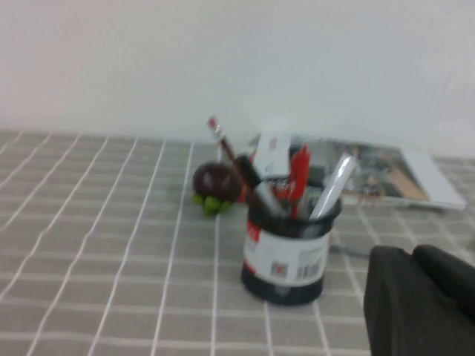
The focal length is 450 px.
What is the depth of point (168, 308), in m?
0.418
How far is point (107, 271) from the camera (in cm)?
45.9
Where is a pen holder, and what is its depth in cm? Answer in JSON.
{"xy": [286, 248], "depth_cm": 40.3}
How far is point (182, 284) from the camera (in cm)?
45.0
